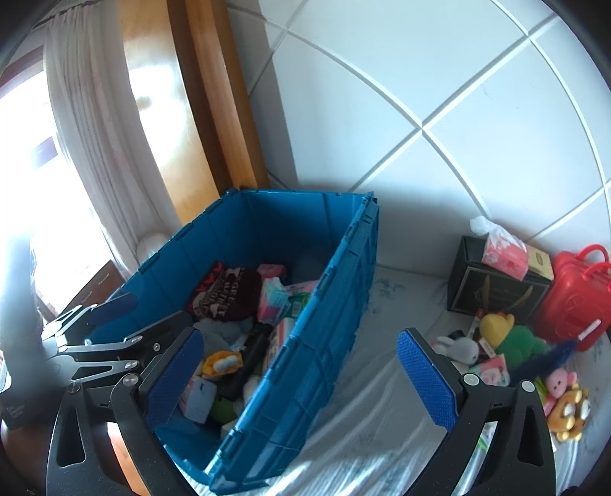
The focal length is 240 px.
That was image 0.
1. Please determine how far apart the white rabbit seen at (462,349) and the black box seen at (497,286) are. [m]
0.179 metres
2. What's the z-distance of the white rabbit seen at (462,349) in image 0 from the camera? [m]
0.388 metres
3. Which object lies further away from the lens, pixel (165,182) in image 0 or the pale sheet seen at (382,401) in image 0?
Pixel (165,182) in image 0
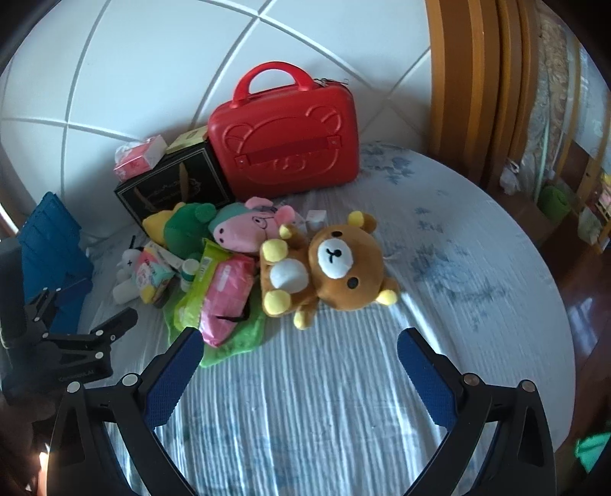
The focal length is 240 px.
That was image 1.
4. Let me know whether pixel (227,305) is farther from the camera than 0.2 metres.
Yep
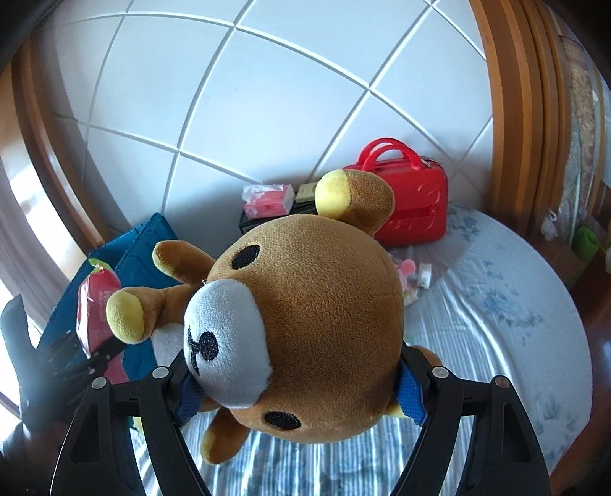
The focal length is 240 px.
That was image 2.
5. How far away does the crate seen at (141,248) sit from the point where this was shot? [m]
0.501 metres
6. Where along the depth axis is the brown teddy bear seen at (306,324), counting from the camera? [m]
0.072 metres
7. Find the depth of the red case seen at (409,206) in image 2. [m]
0.539 metres
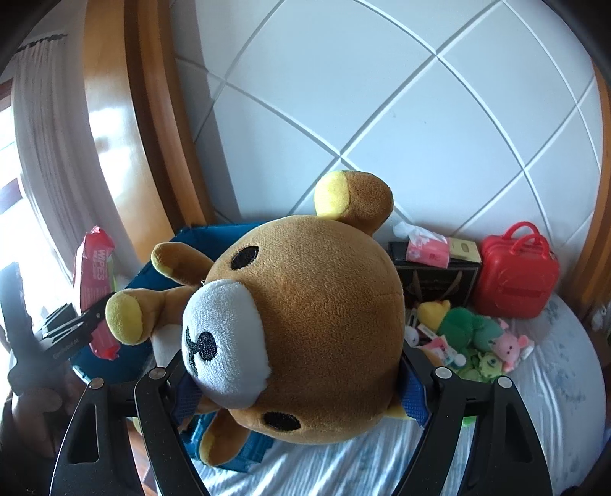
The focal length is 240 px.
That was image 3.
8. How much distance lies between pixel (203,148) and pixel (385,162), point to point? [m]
0.569 metres
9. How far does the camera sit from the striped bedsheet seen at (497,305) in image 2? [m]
0.408 metres
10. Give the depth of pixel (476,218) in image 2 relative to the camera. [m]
0.631 metres
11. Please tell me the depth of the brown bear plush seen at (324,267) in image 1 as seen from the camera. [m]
0.280 metres
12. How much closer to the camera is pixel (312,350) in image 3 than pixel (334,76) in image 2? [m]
0.420 metres
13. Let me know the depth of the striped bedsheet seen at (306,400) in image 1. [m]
0.270 metres
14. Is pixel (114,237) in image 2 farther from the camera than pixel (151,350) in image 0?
Yep
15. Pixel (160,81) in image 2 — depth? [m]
0.444 metres
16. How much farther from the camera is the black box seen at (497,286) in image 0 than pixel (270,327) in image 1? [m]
0.069 metres
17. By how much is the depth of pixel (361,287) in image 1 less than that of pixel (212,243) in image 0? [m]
0.299 metres
